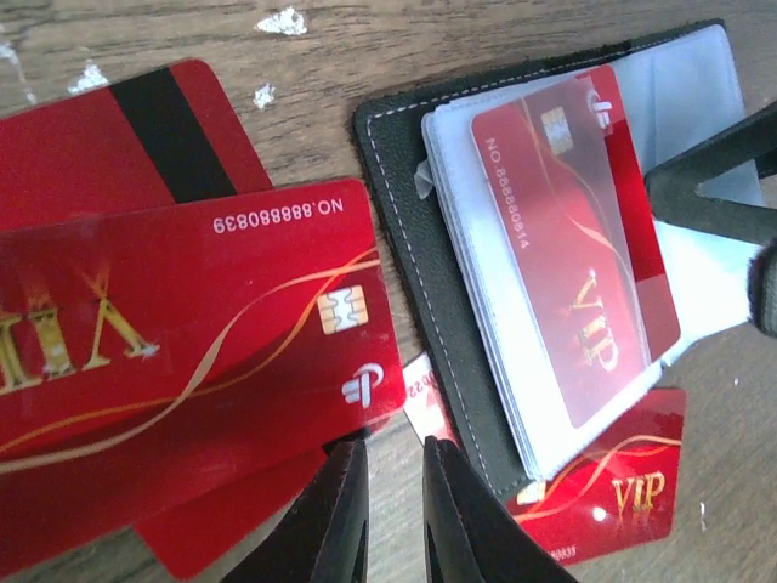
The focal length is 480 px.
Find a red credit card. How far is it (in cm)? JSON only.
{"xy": [182, 309], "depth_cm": 8.8}
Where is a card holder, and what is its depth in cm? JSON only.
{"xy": [386, 124], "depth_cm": 10.4}
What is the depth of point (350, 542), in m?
0.072
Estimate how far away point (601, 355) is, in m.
0.130
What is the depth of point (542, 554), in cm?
5.5
